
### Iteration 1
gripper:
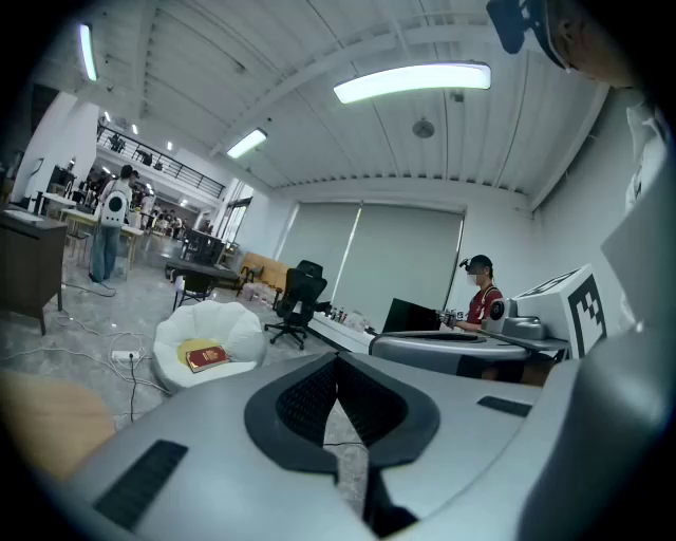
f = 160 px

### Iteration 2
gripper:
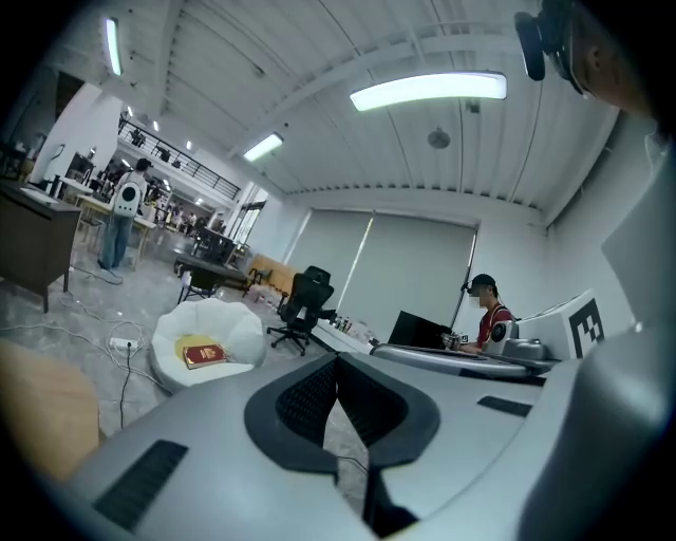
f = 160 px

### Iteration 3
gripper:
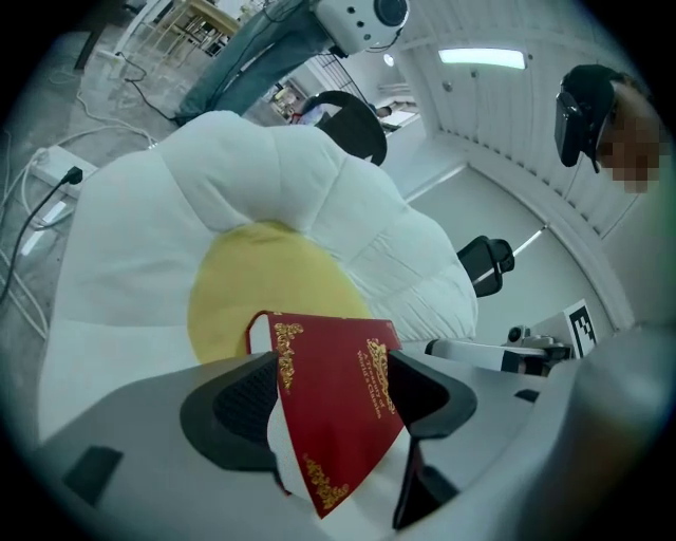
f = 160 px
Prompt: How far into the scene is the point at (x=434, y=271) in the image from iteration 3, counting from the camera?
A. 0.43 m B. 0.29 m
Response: A.

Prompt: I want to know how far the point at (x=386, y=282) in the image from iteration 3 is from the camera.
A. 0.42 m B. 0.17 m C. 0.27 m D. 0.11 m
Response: A.

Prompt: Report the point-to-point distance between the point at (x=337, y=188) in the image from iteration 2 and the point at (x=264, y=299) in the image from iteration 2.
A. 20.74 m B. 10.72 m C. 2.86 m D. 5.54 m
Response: C.

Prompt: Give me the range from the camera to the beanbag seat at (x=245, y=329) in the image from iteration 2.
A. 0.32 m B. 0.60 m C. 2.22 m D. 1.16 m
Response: D.

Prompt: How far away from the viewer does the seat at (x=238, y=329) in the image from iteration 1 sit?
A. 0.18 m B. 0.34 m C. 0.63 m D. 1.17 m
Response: D.

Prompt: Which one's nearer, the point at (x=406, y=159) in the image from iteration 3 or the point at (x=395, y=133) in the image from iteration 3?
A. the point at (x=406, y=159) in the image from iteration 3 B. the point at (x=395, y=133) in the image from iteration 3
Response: A.

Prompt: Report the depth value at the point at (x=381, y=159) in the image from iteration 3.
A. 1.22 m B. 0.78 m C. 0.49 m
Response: B.

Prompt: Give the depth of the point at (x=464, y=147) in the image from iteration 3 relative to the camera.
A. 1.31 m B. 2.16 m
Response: B.

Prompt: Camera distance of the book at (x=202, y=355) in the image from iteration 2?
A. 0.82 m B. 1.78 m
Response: A.

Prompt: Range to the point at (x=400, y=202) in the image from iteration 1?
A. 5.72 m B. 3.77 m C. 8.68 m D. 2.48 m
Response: D.

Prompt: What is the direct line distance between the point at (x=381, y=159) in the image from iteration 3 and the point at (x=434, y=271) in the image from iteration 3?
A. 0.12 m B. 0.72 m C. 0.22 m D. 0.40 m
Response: B.

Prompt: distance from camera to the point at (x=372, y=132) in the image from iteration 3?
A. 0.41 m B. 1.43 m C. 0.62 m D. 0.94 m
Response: C.

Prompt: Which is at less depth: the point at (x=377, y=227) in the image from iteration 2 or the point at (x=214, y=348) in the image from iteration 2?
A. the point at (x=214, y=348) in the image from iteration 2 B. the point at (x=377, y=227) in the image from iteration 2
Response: A.

